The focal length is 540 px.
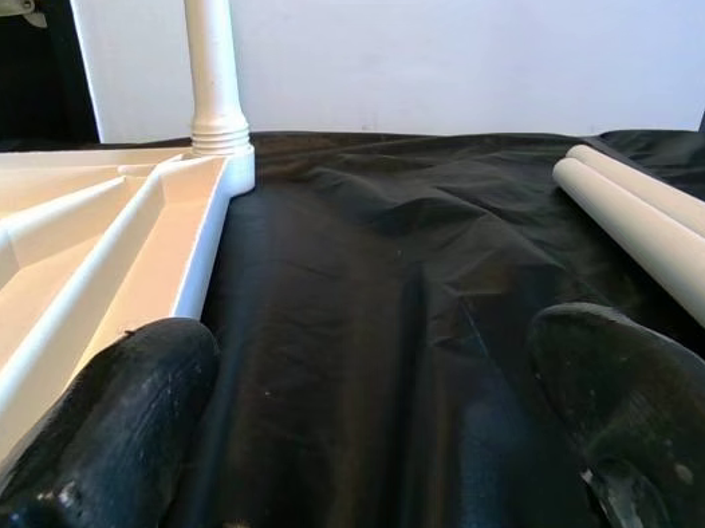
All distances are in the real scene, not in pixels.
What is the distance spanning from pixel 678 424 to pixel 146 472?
0.216 feet

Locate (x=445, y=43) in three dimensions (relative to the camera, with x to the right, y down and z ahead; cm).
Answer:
(10.5, -25.1, 62.6)

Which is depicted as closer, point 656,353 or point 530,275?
point 656,353

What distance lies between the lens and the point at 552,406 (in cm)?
9.6

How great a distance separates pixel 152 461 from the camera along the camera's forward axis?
6.9 cm

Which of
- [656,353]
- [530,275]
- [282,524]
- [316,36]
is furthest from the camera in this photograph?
[316,36]

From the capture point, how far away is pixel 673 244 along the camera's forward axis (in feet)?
0.814

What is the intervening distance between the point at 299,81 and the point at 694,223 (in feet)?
1.520

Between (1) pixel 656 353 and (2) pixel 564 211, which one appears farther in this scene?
(2) pixel 564 211

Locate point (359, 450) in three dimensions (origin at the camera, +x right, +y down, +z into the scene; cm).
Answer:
(0.2, 5.8, 16.5)

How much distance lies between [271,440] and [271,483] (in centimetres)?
1.7

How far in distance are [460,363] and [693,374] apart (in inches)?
5.46

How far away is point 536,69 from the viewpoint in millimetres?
643

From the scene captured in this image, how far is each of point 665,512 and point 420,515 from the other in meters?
0.087

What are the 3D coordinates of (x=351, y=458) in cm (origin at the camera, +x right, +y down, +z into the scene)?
(0.0, 5.9, 16.2)

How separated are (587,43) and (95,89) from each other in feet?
1.903

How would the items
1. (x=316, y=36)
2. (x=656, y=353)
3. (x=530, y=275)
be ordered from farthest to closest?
(x=316, y=36) > (x=530, y=275) > (x=656, y=353)

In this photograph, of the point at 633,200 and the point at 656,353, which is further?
the point at 633,200

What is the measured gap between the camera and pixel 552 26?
0.631m

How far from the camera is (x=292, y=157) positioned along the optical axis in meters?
0.496

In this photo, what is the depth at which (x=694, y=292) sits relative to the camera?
0.224 meters

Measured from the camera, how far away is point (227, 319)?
9.41 inches

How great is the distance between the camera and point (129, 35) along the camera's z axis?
2.042 feet
